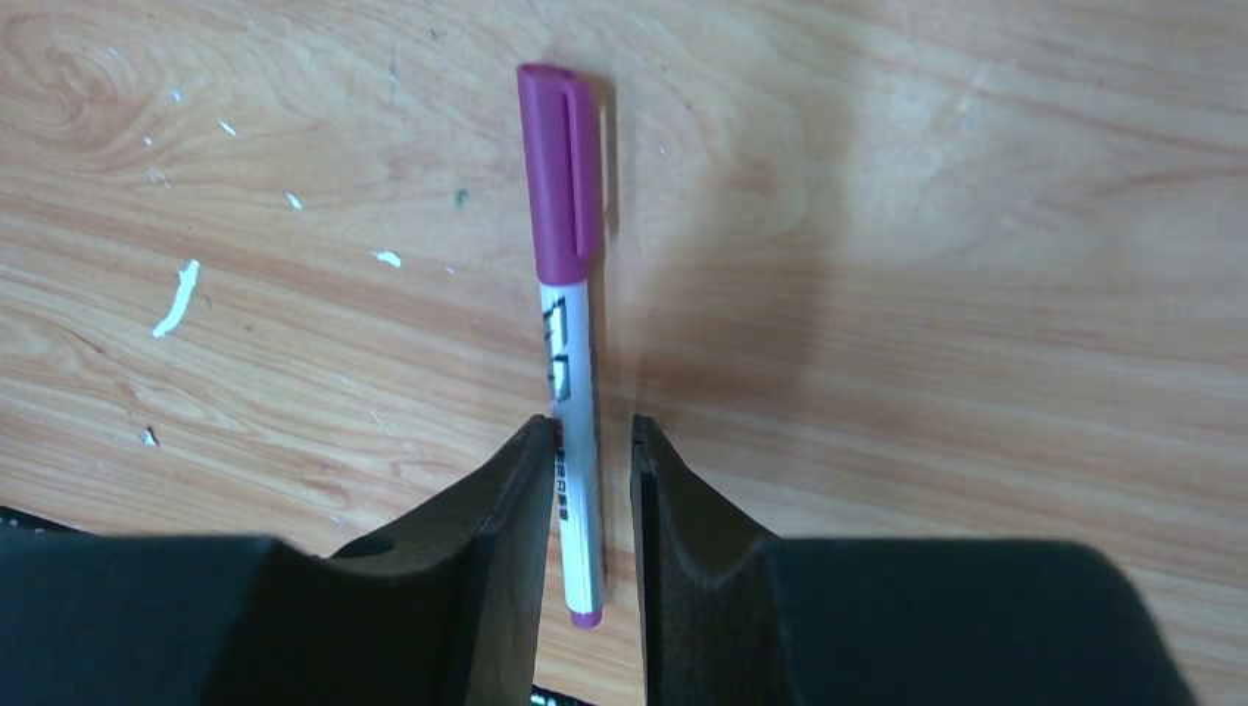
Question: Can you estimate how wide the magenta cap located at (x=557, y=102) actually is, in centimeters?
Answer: 1.4 centimeters

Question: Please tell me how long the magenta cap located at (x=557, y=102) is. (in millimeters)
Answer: 41 millimeters

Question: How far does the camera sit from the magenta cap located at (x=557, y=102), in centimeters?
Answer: 11.5 centimeters

